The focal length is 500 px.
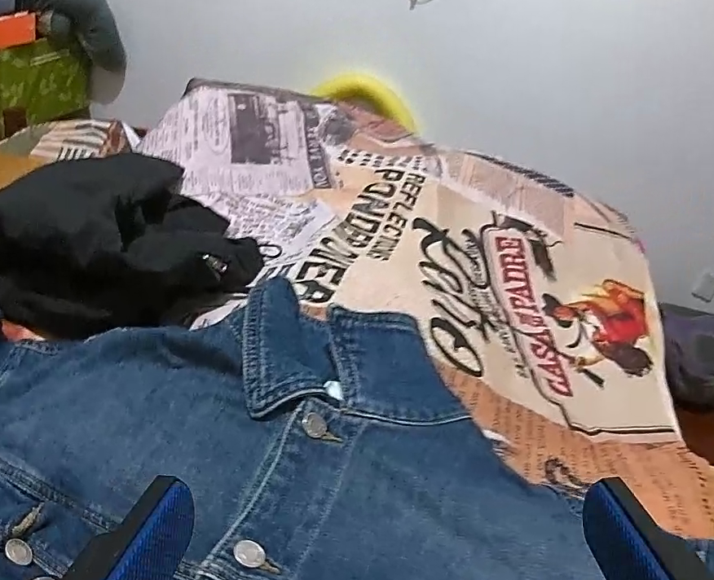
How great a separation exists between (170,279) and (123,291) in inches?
1.55

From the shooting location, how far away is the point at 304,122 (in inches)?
28.29

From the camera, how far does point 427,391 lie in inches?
13.46

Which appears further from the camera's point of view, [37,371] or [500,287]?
[500,287]

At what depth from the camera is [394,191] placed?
25.35 inches

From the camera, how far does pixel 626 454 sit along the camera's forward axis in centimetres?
37.7

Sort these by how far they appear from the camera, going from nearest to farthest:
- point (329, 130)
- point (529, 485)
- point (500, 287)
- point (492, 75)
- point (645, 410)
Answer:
point (529, 485) → point (645, 410) → point (500, 287) → point (329, 130) → point (492, 75)

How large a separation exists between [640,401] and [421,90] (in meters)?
1.151

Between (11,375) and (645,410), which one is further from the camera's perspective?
(645,410)

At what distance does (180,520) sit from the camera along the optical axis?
0.325 ft

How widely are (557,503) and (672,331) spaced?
4.061ft

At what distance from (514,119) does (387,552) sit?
1.351 metres

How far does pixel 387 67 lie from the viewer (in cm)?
136.9

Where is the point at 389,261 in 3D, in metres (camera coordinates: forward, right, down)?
(0.515, 0.033, -0.029)

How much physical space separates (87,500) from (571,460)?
355mm

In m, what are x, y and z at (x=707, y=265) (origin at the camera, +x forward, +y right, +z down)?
(1.379, 1.151, -0.113)

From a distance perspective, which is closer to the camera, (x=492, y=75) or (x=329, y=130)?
(x=329, y=130)

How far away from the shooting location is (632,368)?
0.520 m

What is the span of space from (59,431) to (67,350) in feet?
0.287

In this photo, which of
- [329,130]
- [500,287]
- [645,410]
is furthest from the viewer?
[329,130]

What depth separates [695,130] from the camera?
1.185 meters

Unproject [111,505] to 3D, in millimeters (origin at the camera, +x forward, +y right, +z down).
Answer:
(229, -134, 111)

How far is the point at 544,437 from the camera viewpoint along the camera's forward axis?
1.254 ft
